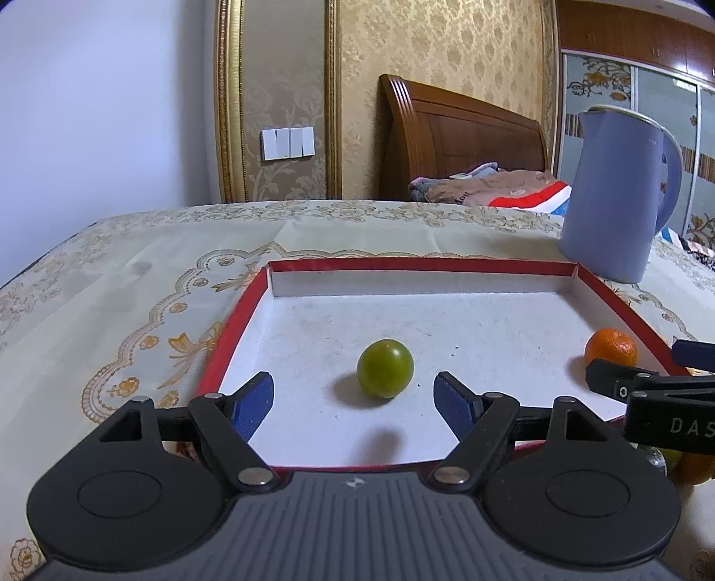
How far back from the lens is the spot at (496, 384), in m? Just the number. 0.202
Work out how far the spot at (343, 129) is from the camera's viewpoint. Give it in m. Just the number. 1.042
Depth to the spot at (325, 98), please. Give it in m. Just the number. 0.902
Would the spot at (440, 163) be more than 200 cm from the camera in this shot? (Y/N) N
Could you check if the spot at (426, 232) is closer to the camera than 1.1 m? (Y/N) Y
